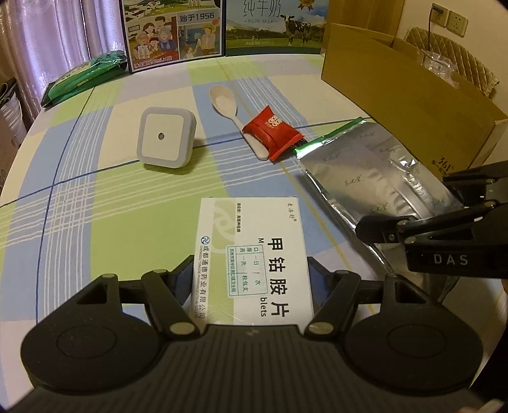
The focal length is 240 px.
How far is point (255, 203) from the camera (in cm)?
16.4
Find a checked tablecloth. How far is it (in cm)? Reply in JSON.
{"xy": [95, 206], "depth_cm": 21.6}
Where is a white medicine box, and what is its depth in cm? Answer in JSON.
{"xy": [251, 254], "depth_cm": 14.2}
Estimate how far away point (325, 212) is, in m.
0.227
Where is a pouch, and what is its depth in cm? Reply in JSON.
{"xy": [365, 172], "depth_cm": 17.2}
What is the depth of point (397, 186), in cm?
15.2
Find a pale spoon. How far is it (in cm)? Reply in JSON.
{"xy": [224, 100], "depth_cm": 32.8}
